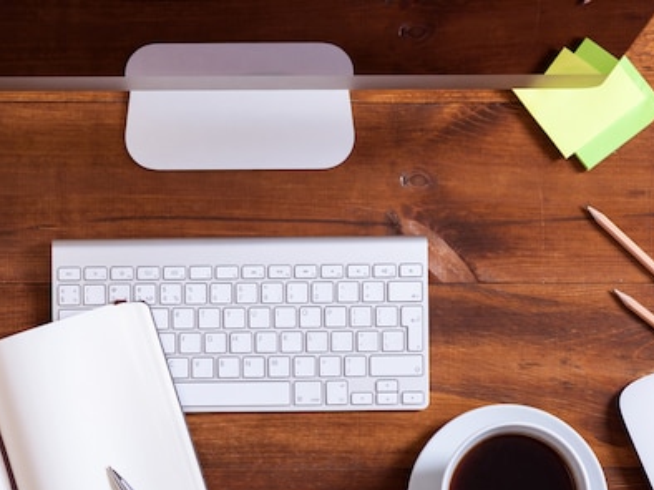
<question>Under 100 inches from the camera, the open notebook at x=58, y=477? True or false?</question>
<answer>true</answer>
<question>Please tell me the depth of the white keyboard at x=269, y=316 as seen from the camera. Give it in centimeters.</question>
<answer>109.4</answer>
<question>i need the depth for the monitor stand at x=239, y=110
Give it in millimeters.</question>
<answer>1092</answer>
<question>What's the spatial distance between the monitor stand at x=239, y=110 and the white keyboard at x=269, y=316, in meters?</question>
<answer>0.155</answer>
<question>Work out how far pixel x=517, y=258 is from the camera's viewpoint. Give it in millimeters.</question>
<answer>1118</answer>
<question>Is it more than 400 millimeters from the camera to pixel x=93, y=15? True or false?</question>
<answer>true</answer>
